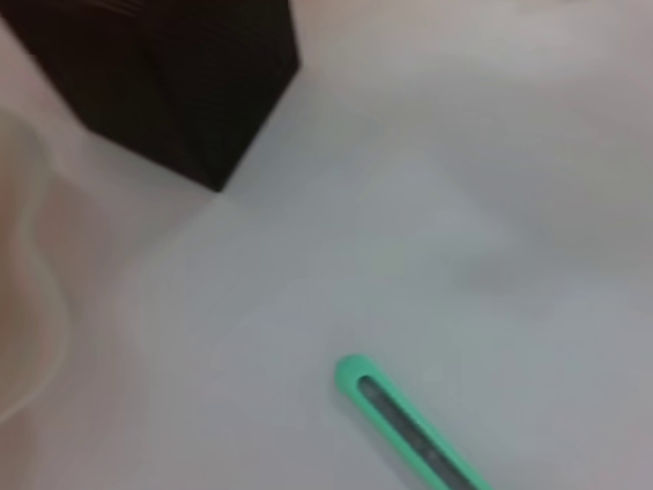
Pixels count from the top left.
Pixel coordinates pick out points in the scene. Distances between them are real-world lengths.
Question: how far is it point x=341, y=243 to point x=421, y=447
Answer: 0.086 metres.

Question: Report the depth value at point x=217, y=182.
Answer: 0.288 metres.

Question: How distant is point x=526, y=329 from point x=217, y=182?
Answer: 0.135 metres.

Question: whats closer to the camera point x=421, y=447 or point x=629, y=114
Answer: Point x=421, y=447.

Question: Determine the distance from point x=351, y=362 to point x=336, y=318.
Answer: 0.020 metres.

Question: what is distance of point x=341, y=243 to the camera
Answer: 0.285 metres.

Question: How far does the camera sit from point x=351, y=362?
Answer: 0.262 metres.

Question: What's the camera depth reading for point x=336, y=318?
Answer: 0.274 metres.

